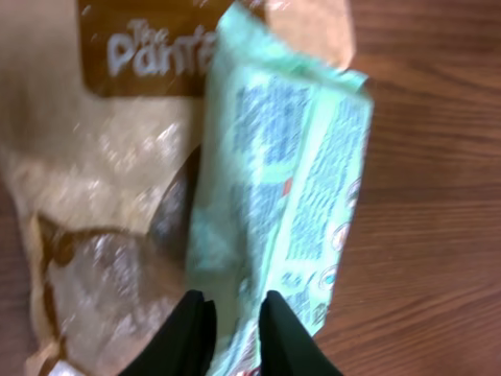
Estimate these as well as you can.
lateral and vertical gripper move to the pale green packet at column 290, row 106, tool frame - 2 cm right, then 5 cm up
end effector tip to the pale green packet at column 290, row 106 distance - 6 cm
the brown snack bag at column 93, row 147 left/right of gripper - Left
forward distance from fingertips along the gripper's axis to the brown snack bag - 5 cm
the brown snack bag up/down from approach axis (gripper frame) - 3 cm up
